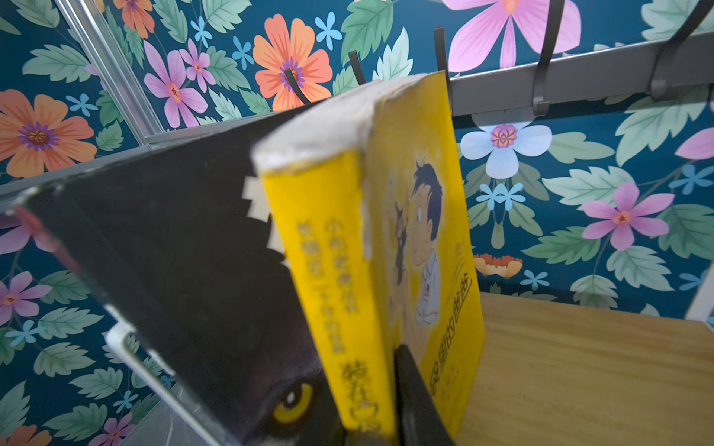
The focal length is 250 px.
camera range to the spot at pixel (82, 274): 6.8 centimeters
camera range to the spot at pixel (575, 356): 20.1 centimeters
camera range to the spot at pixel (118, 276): 7.2 centimeters
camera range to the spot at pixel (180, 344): 8.3 centimeters
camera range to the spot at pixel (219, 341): 9.1 centimeters
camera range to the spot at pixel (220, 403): 9.1 centimeters
